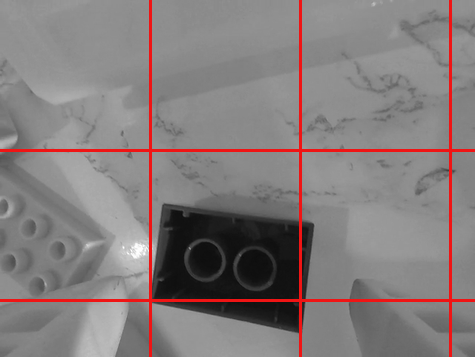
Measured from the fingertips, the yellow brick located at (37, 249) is 3 inches away.
